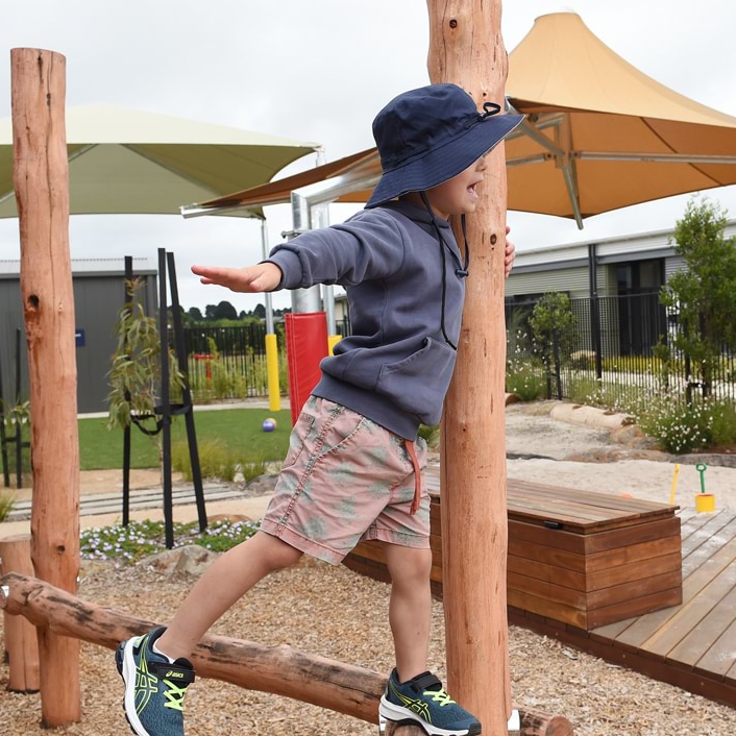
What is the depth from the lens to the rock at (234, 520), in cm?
756.2
